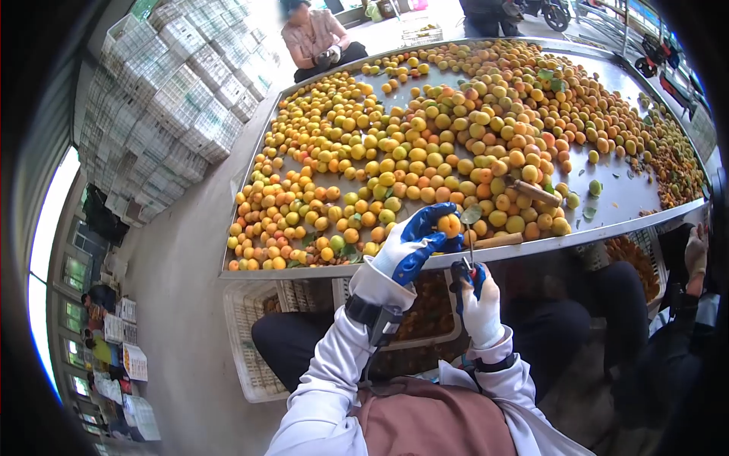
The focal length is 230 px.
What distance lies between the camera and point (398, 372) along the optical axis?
2.351ft

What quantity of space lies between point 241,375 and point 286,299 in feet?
1.280

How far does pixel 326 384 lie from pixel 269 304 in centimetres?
88.7

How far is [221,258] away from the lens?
68.0 centimetres

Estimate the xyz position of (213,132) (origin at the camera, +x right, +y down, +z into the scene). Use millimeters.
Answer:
(-1446, -858, 1603)

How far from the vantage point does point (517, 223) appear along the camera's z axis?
1.422 feet

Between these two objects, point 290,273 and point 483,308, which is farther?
point 290,273

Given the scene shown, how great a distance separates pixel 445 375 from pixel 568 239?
0.384 metres

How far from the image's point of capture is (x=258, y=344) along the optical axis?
0.449 meters

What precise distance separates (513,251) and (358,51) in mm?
1306

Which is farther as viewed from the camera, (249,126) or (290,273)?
(249,126)

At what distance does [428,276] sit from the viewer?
2.454ft

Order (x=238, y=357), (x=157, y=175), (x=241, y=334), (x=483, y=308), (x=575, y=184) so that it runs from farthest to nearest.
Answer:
1. (x=157, y=175)
2. (x=241, y=334)
3. (x=238, y=357)
4. (x=575, y=184)
5. (x=483, y=308)

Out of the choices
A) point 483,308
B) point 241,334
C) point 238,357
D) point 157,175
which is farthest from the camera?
point 157,175

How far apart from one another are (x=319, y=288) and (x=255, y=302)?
1.123 feet

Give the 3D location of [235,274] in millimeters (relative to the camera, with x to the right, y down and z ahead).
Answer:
(-431, 146, 622)

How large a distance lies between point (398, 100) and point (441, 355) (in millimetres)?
996

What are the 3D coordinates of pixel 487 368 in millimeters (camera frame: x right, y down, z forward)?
(183, 227, 290)

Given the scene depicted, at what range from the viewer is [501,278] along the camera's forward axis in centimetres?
68.4

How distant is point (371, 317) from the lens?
0.336 metres

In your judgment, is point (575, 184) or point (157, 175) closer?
point (575, 184)

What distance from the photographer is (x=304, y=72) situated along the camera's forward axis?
1077 millimetres

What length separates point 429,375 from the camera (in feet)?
1.670
